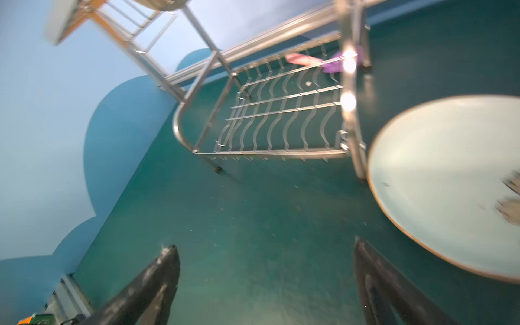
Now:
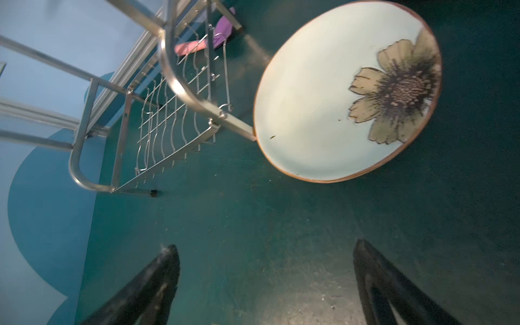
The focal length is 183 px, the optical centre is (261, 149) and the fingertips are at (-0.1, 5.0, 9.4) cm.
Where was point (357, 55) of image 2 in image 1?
out of view
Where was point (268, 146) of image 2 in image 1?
[381, 192]
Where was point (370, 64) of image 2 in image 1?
out of view
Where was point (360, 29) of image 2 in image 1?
out of view
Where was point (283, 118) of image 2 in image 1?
[406, 173]
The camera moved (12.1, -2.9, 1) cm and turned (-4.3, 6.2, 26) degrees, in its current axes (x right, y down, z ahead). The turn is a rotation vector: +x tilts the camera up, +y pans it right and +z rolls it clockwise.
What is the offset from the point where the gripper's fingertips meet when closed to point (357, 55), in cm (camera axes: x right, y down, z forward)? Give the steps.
Match in image 1: out of view, so can't triangulate
Depth by eye: about 20.7 cm
Right of the camera: about 10.9 cm
Down from the camera: about -10.0 cm
From the fingertips = (right, down, depth) - fingertips = (10.9, -10.0, 20.7) - (-0.1, 5.0, 9.4) = (11.0, -15.0, 11.3) cm
Between the fingers? no
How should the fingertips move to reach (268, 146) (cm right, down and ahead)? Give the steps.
Match in image 1: (381, 192)
Lens distortion: small
With the camera's turn undone = (381, 192) rotated by (4.3, -6.2, -26) degrees = (358, 127)
Parallax in x = 358 - 268 = 90 px
Pixels from centre = 358 - 261 = 97 px
Depth = (focal length * move right - pixels from centre * move ahead) / parallax = (183 * 12.1 - 97 * 1) / 90 = (2214.3 - 97) / 90 = 2117.3 / 90 = 23.5 cm
Right of the camera = (x - centre x) * depth / focal length = (268 - 261) * 23.5 / 183 = 0.9 cm
Down from the camera = (y - centre y) * depth / focal length = (146 - 149) * 23.5 / 183 = -0.4 cm
From the fingertips = (right, down, depth) - fingertips = (0.9, -0.4, 23.5) - (-0.1, 5.0, 9.4) = (1.0, -5.4, 14.1) cm
Between the fingers? no
